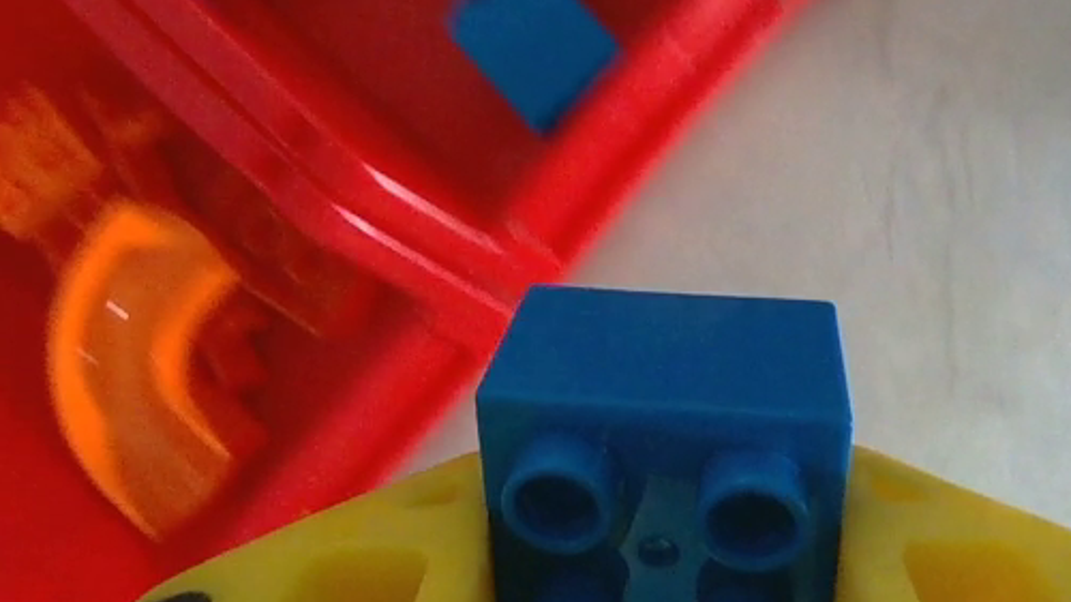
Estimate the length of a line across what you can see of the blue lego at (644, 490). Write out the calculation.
Real span: about 3.2 cm
Edges: (485, 490), (845, 490)
Span in pixels = 845 - 485 = 360 px
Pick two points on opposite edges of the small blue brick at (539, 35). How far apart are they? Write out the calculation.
Real span: about 3.1 cm
Edges: (491, 80), (577, 0)
Span in pixels = sqrt((577 - 491)^2 + (80 - 0)^2) = 117 px
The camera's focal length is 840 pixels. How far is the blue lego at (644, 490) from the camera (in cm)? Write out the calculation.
Distance = focal length * real span / span in pixels = 840 * 3.2 / 360 = 7.5 cm
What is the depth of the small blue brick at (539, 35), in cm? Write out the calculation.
Distance = focal length * real span / span in pixels = 840 * 3.1 / 117 = 22.3 cm
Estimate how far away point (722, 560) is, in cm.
7.1
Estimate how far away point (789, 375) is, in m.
0.077
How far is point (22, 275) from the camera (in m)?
0.252
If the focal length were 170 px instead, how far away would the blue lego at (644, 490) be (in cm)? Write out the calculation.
Distance = focal length * real span / span in pixels = 170 * 3.2 / 360 = 1.5 cm
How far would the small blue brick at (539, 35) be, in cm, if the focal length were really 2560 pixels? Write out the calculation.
Distance = focal length * real span / span in pixels = 2560 * 3.1 / 117 = 67.8 cm
